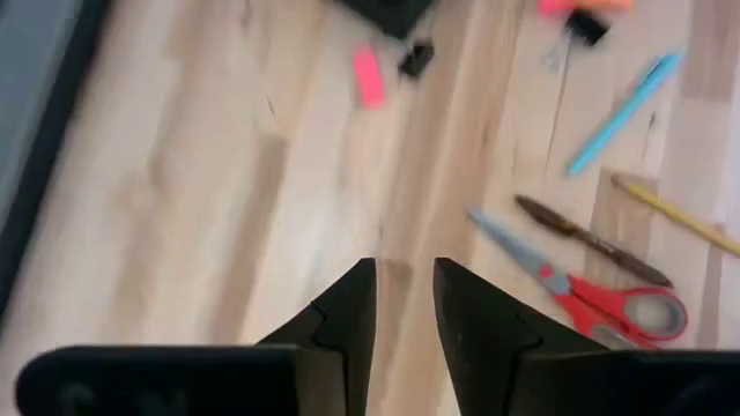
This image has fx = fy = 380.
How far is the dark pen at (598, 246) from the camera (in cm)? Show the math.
True size ≈ 13.5 cm
Edge pixels: (517, 201), (671, 286)
Size in pixels = √((671 − 517)² + (286 − 201)²) = 176 px
Depth = focal length × true size / size in pixels = 380 × 13.5 / 176 = 29.1 cm
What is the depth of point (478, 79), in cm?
32.9
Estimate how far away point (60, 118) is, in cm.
35.8
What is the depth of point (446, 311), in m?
0.091
